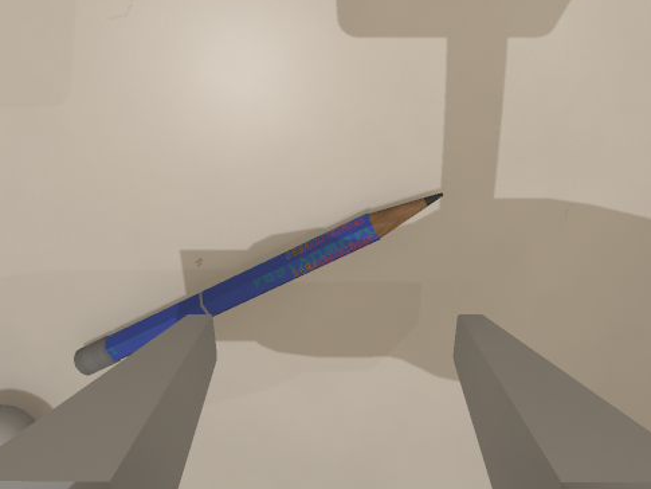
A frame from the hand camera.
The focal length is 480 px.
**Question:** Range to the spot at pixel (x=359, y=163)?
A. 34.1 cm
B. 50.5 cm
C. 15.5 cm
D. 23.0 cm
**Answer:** C.

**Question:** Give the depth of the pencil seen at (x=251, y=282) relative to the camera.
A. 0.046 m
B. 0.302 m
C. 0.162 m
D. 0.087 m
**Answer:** C.

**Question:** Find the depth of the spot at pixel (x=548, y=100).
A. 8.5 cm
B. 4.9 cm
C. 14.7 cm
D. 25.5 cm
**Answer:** C.

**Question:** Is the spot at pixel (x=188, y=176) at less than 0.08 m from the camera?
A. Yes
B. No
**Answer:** B.

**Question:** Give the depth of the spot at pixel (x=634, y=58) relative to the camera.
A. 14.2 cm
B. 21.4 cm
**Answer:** A.

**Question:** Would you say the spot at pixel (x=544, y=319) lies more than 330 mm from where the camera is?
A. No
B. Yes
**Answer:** A.

